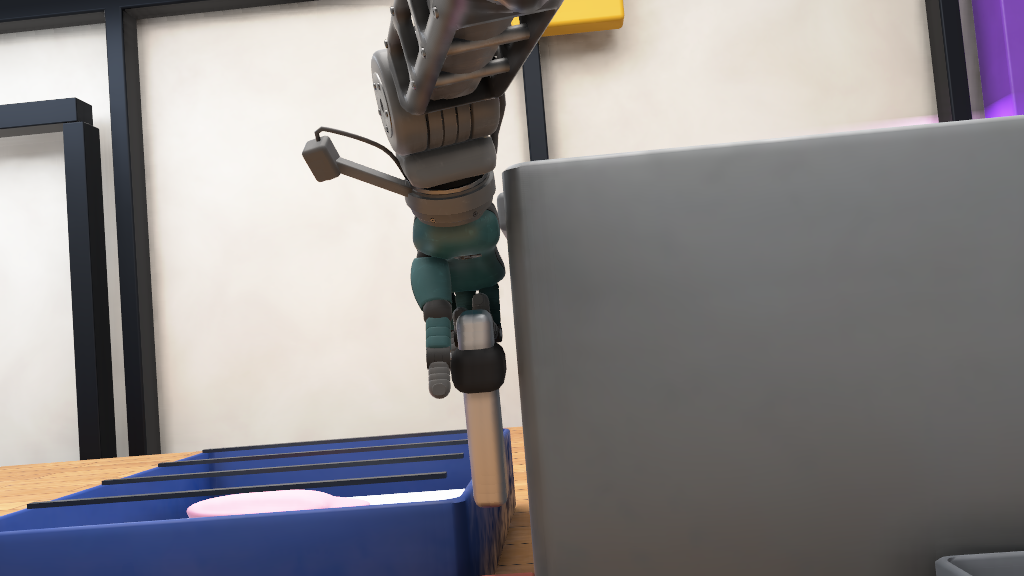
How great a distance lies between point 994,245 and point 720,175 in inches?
7.63

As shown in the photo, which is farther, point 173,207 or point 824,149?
point 173,207

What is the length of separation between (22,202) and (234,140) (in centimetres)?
75.4

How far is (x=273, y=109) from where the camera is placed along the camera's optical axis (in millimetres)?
2917

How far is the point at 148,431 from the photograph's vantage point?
2803 millimetres

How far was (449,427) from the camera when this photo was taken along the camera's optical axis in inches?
111.08

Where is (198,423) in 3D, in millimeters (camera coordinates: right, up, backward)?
(-1029, -445, -2873)

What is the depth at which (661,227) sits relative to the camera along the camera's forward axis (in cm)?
62.2

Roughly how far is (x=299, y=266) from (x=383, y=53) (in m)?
2.402

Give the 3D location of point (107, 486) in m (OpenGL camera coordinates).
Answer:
(-0.490, -0.240, -1.061)

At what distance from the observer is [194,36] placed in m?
2.949

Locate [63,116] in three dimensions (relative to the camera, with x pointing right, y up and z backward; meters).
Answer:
(-1.425, 0.545, -2.783)

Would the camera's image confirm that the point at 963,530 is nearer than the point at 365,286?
Yes

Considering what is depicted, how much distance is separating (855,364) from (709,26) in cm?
244.2

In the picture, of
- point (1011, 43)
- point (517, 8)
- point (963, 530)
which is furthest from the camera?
point (1011, 43)

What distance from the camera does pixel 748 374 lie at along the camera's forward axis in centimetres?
61.3

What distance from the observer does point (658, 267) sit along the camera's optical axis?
0.621m

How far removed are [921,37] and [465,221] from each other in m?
2.668

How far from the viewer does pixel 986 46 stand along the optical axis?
2.697m

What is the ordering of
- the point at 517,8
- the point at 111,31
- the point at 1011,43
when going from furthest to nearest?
the point at 111,31, the point at 1011,43, the point at 517,8

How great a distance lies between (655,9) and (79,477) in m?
2.184

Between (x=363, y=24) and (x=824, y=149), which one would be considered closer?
(x=824, y=149)

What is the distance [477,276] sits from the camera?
69.0 centimetres
